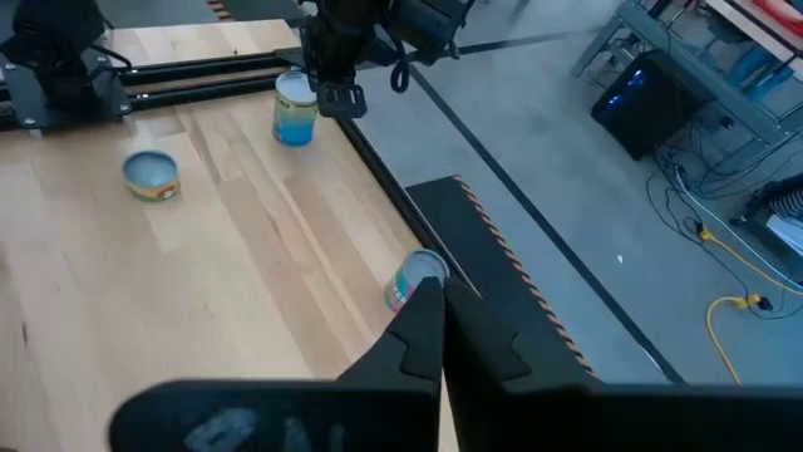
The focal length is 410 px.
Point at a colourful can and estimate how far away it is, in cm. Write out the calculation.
Location: (148, 165)
Opposite edges: (147, 150), (154, 201)
Size in pixels = √((154 − 147)² + (201 − 150)²) = 51 px
Physical size ≈ 7.1 cm
Distance from the camera = focal length × physical size / size in pixels = 410 × 7.1 / 51 = 57.1 cm
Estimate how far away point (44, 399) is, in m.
0.398
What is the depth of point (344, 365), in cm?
50.9
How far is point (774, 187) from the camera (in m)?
2.650
